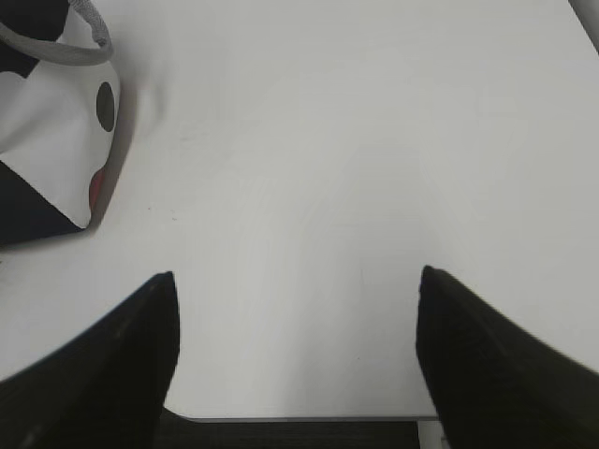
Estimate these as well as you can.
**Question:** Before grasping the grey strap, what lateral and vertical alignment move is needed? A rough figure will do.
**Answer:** 7 inches to the left; 1 inch up

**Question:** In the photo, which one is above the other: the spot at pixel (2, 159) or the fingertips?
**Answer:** the spot at pixel (2, 159)

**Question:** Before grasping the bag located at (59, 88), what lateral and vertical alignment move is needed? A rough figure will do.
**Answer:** 7 inches to the left; 0 inches up

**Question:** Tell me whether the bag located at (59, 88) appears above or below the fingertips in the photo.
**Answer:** above

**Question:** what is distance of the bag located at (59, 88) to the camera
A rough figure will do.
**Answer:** 15 inches

